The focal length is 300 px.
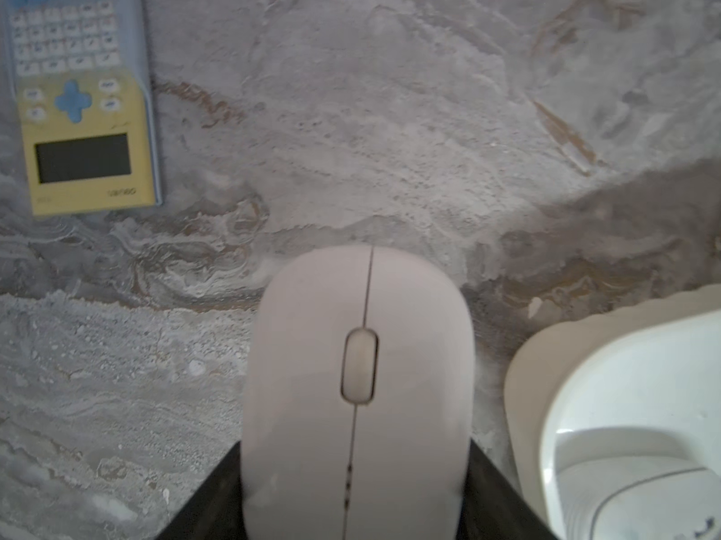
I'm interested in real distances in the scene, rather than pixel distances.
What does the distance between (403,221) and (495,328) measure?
0.272 feet

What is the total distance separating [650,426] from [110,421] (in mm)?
340

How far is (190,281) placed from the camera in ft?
0.627

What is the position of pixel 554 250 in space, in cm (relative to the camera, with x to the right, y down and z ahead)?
(11.5, -1.0, 18.4)

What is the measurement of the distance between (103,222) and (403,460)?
226mm

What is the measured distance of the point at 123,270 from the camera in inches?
7.55

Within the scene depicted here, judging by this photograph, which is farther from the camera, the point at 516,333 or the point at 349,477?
the point at 516,333

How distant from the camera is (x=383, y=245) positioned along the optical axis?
0.187 m

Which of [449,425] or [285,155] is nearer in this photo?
[449,425]

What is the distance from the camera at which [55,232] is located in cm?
19.2

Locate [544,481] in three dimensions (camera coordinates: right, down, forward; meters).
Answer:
(0.075, 0.081, 0.125)

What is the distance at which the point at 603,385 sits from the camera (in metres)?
0.181

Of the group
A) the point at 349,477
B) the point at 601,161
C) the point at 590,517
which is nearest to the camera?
the point at 349,477

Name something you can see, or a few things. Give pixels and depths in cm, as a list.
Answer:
- pale mouse (361,365): 6.6 cm

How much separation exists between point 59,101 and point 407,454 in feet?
0.817

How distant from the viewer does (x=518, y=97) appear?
180 millimetres

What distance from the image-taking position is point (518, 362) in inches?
6.79

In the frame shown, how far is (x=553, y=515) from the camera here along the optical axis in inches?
4.84
